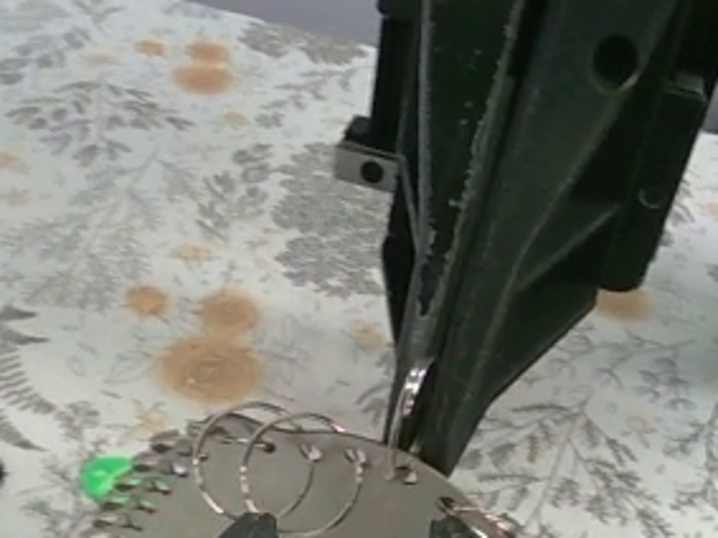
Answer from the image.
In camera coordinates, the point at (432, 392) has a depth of 17.2 cm.
